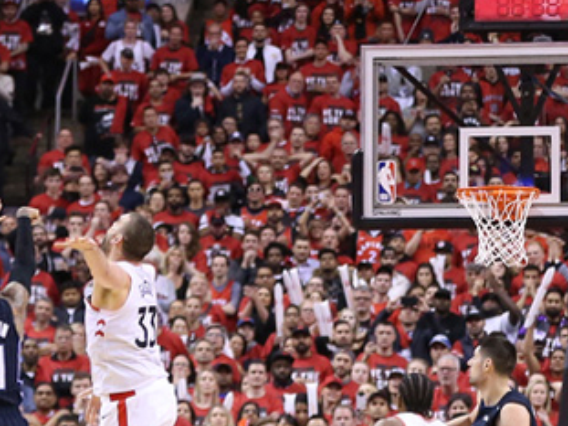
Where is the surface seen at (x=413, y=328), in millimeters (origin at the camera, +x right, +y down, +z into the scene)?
(1153, 1024, 19066)

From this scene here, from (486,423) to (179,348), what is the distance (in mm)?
7572

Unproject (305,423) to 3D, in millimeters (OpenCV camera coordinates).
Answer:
(184, 1761, 17917)

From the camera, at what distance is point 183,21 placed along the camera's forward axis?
26.1m

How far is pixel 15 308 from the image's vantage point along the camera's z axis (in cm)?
1410

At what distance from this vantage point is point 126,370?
11.2 m

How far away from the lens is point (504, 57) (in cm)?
1367

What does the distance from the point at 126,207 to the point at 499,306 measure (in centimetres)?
454

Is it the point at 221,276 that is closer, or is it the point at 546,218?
the point at 546,218

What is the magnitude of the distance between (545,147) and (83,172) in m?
8.80

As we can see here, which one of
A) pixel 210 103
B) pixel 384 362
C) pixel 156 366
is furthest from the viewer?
pixel 210 103

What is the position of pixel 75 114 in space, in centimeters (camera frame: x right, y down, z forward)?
(-245, -116, 2518)

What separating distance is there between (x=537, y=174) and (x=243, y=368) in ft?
19.3

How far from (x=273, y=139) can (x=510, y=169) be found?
19.3 ft

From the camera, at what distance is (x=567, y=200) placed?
13769 millimetres

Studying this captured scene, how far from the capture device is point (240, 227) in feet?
69.5

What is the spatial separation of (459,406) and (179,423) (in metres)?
2.89

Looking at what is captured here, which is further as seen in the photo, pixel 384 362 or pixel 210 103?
pixel 210 103

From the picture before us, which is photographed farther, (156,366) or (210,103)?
(210,103)

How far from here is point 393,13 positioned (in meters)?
24.2

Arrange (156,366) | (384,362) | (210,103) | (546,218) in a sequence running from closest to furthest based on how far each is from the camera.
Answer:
1. (156,366)
2. (546,218)
3. (384,362)
4. (210,103)

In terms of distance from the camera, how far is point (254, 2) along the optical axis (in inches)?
975

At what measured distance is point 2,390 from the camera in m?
11.8
